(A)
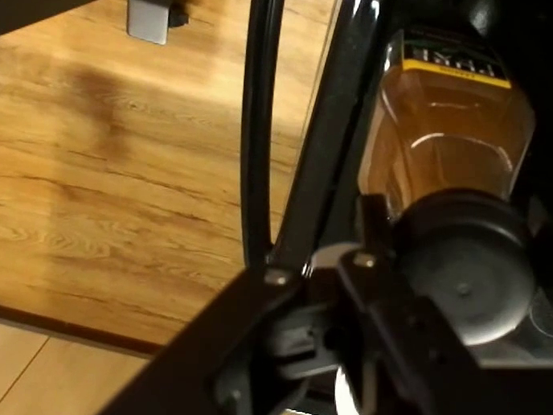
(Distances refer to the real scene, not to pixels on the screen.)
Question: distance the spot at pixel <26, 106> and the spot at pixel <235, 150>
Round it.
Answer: 0.5 m.

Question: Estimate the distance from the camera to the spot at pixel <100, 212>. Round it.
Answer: 1.5 m.

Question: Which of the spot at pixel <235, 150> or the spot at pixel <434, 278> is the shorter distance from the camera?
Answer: The spot at pixel <434, 278>.

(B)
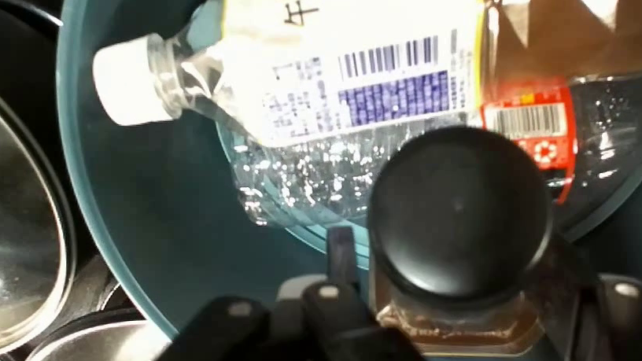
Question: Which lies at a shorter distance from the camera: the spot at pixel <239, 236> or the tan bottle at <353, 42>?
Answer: The tan bottle at <353, 42>.

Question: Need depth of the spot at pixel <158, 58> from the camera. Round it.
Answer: 0.2 m.

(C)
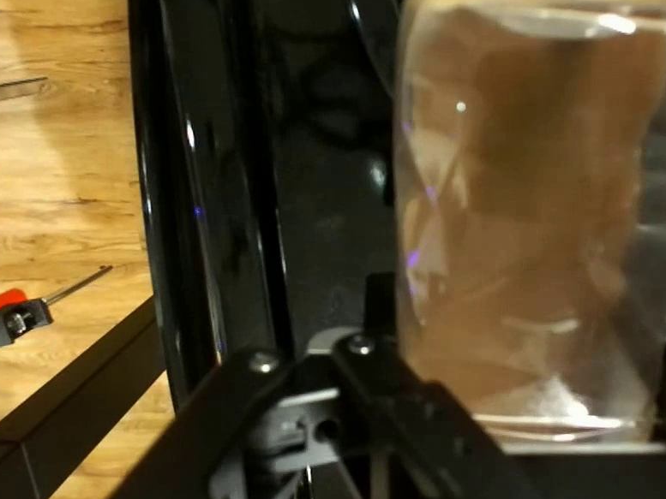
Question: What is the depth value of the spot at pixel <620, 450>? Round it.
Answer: 0.1 m.

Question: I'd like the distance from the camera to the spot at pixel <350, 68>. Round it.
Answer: 0.2 m.

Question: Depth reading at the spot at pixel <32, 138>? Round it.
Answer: 1.3 m.

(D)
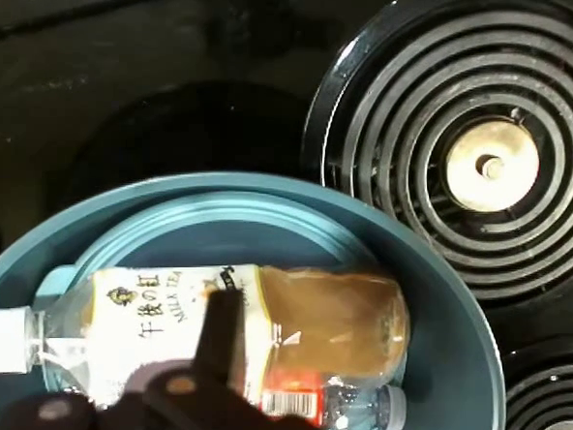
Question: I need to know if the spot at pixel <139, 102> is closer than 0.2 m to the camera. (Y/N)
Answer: N.

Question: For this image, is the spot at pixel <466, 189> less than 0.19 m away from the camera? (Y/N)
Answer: N.

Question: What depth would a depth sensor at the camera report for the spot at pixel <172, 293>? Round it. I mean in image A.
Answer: 1.6 m.

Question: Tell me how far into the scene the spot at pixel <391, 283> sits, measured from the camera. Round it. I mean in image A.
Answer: 0.1 m.

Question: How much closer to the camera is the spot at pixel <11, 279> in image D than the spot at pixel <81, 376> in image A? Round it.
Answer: 1.2 m.

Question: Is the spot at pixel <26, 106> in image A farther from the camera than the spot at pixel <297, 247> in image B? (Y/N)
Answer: Y.

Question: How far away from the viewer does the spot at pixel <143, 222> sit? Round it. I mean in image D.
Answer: 0.4 m.

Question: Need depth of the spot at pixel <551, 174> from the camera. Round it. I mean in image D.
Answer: 0.5 m.

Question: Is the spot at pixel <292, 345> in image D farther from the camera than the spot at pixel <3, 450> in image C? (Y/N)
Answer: N.

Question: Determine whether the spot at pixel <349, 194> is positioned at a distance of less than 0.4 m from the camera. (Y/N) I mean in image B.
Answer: Y.

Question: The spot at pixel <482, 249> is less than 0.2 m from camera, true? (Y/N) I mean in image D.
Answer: N.

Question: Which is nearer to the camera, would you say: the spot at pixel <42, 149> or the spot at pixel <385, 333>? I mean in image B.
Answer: The spot at pixel <385, 333>.

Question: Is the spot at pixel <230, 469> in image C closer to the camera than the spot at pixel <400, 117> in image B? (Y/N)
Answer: Y.

